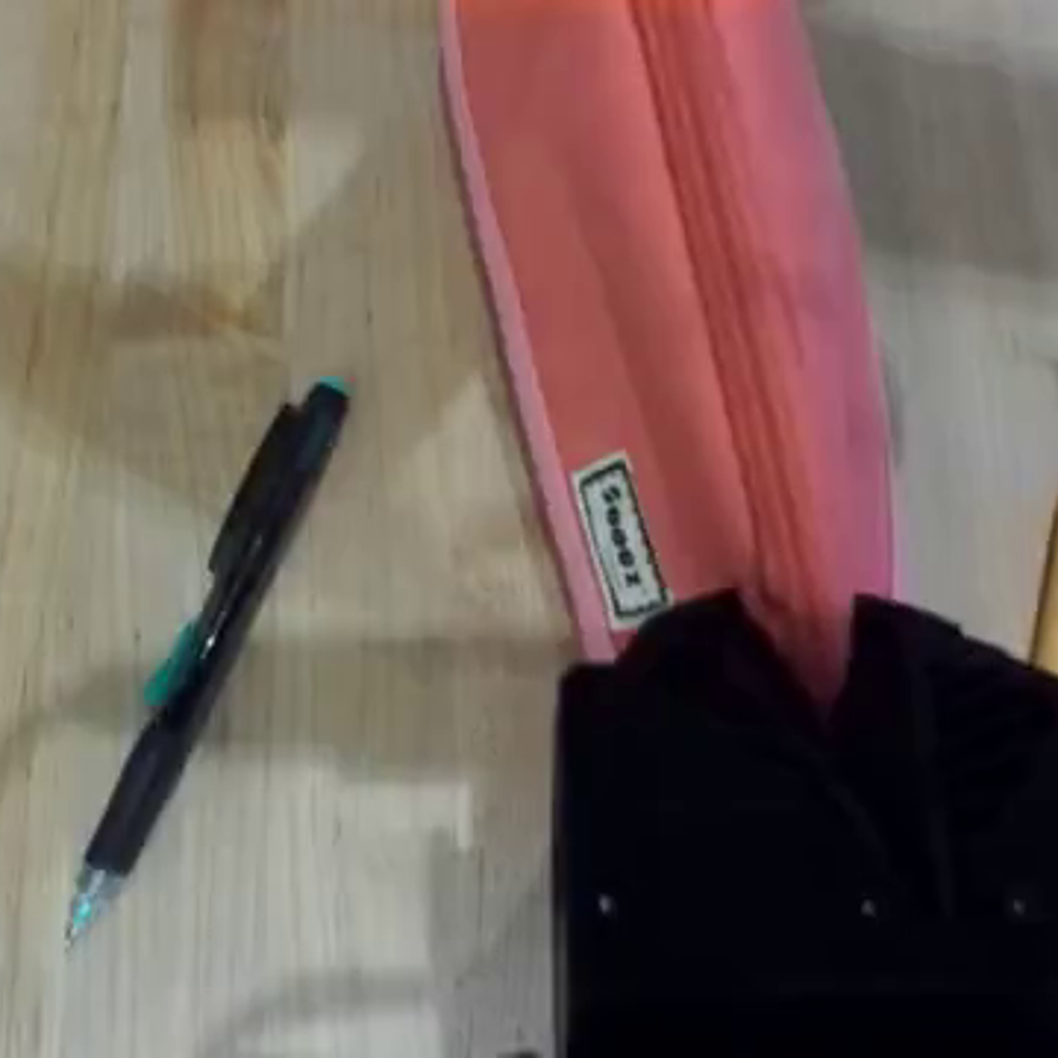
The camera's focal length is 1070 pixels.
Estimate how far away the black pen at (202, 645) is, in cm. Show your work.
Real size: about 14.6 cm
Edge pixels: (68, 935), (326, 381)
Apparent size = sqrt((326 - 68)^2 + (935 - 381)^2) = 611 px
Depth = focal length * real size / apparent size = 1070 * 14.6 / 611 = 25.6 cm
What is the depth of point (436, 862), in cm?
25.8
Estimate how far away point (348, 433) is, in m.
0.28
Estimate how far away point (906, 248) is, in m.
0.30
